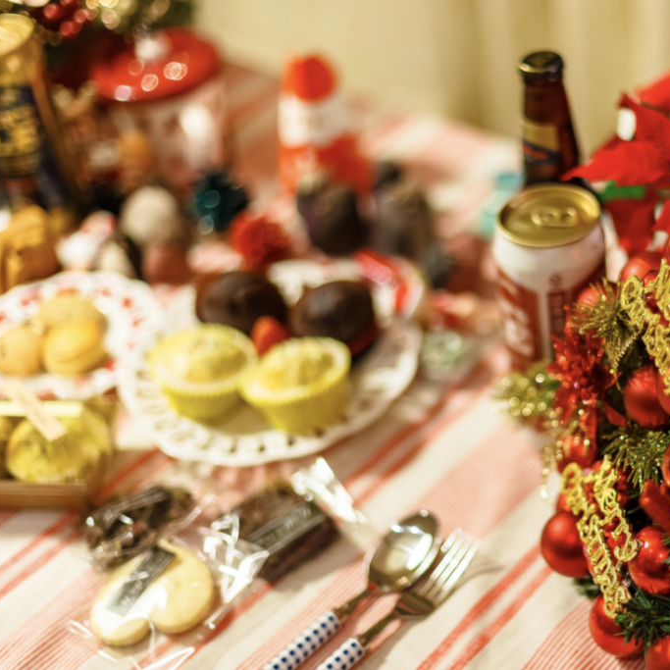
Not the length, the width: how wide is the beverage can at 544,264 (millimetres)?
=> 62mm
Longest visible extent of the red tin lid at 157,68 (millimetres)?
=> 92mm
How wide should I open the fingers to get around the lemon cupcake in paper liner at 300,384 (millimetres)?
=> 57mm
How long is the gold can lid at 548,215 please (millimetres)?
=> 57mm
